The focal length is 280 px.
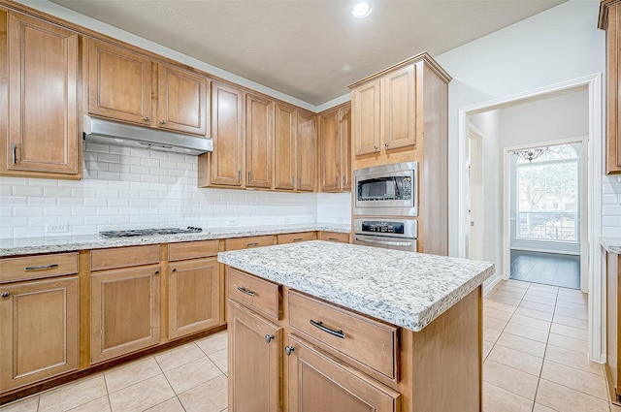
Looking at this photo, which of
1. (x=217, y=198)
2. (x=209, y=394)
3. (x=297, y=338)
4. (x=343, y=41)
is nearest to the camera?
(x=297, y=338)

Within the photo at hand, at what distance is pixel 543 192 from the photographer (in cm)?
693

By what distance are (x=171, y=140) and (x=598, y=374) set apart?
3729mm

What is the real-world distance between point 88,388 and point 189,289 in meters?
0.85

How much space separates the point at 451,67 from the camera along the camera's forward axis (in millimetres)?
2775

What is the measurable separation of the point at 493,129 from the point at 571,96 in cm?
103

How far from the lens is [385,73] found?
8.60 ft

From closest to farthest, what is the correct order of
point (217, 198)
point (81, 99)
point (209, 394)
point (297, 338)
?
point (297, 338), point (209, 394), point (81, 99), point (217, 198)

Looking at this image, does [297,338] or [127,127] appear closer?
[297,338]

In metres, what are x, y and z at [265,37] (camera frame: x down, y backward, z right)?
(-1.56, -2.54, -0.42)

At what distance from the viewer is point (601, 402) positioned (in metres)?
1.65

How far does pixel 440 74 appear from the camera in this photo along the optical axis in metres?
2.61

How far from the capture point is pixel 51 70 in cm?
198

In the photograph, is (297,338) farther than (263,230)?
No

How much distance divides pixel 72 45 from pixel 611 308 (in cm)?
415

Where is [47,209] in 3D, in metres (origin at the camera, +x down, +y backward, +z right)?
(0.03, -2.18, -2.08)

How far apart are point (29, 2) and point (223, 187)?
1972 mm

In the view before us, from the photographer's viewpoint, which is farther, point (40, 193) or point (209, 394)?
point (40, 193)

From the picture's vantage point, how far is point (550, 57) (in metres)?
2.22

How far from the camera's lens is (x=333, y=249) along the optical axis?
4.86 feet

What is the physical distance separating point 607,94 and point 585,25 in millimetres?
671

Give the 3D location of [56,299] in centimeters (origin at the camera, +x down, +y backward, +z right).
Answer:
(61, -179, -165)

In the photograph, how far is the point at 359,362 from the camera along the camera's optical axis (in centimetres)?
76
